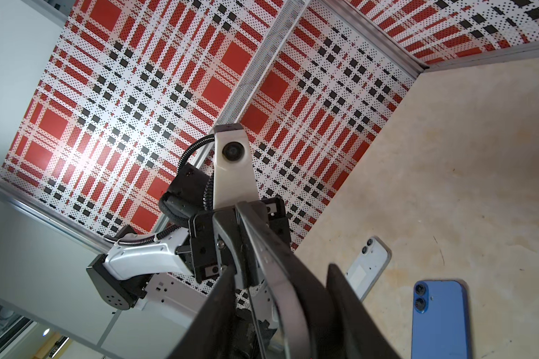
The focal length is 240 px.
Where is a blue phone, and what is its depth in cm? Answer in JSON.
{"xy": [442, 340], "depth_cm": 28.7}
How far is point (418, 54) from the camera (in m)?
0.692
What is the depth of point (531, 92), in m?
0.364
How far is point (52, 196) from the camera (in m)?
0.778
